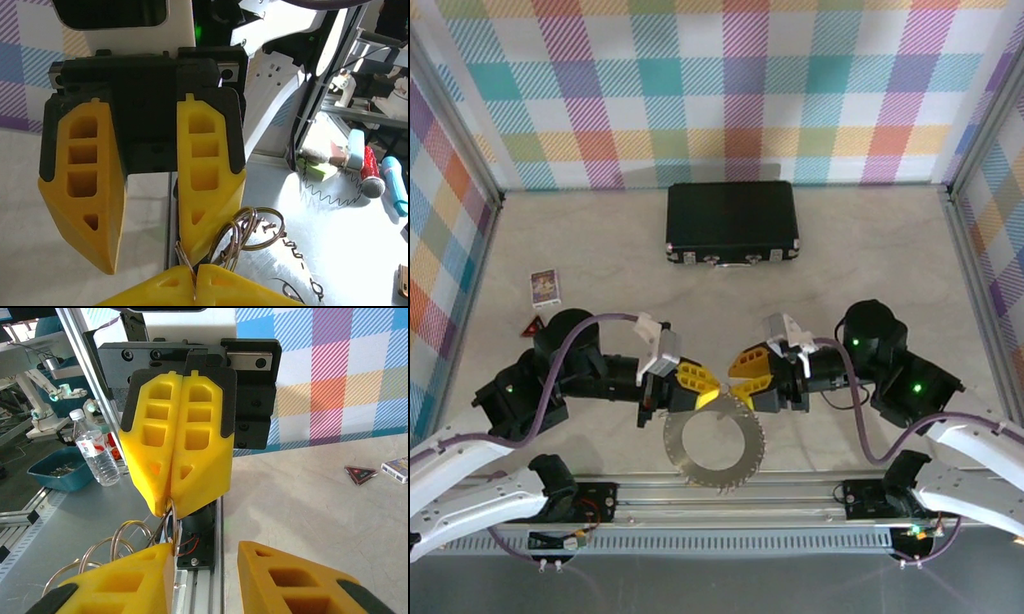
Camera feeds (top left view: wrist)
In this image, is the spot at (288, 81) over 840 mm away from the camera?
No
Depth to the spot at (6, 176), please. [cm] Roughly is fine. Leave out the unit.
56
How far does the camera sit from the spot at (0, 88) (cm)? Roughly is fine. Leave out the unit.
71
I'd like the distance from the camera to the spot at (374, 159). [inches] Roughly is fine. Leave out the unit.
34
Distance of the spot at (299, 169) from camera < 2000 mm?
Yes
